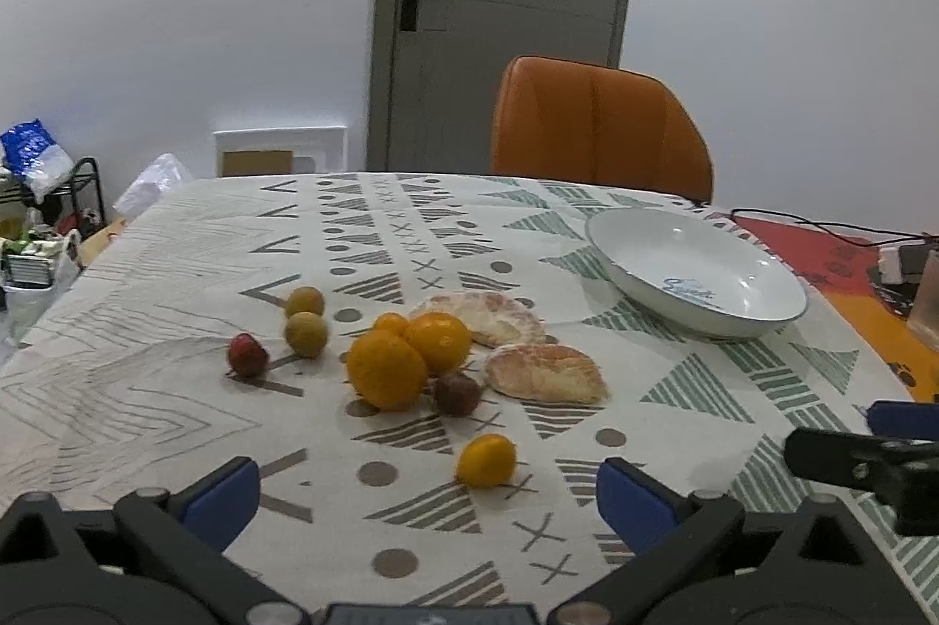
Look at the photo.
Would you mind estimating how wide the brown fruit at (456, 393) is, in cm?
2.5 cm
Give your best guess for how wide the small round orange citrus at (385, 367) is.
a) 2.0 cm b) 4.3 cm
b) 4.3 cm
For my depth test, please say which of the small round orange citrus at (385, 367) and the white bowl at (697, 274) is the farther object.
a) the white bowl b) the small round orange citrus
a) the white bowl
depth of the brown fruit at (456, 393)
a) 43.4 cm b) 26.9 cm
b) 26.9 cm
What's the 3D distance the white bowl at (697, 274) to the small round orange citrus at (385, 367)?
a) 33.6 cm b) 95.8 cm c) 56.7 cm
a) 33.6 cm
